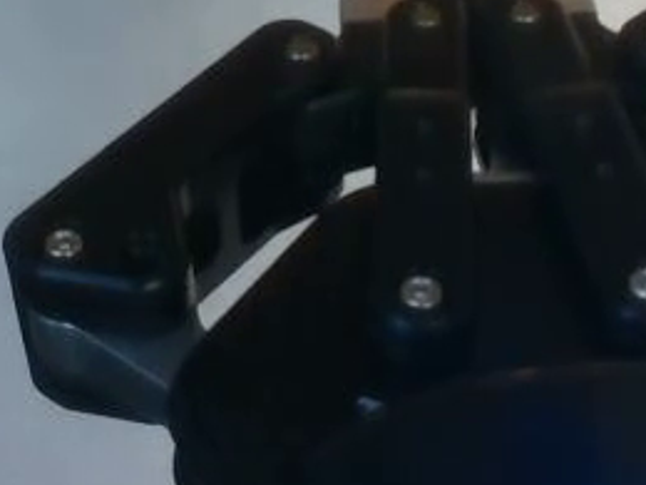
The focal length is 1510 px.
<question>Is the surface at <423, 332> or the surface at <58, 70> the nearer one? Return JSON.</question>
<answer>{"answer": "surface at <423, 332>"}</answer>
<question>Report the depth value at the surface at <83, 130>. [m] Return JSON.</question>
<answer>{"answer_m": 0.428}</answer>
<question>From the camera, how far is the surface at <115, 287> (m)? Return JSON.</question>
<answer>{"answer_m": 0.156}</answer>
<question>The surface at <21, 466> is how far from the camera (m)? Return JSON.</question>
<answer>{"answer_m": 0.484}</answer>
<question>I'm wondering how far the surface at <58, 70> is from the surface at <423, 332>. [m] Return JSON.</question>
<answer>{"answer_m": 0.302}</answer>
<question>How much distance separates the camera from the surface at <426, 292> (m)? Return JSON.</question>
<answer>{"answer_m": 0.138}</answer>
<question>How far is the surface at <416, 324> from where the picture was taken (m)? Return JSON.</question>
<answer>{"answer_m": 0.136}</answer>
